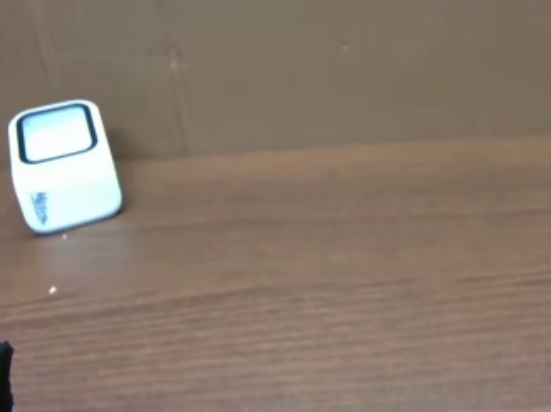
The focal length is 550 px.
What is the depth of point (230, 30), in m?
0.58
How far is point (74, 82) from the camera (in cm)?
62.2
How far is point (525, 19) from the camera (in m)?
0.56
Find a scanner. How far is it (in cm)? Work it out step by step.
Position in the image: (64, 164)
Edge pixels: (13, 179), (111, 152)
Apparent span = sqrt((111 - 13)^2 + (179 - 152)^2) = 102 px
Physical span ≈ 8.9 cm
Distance = focal length * physical span / apparent span = 550 * 8.9 / 102 = 48.0 cm
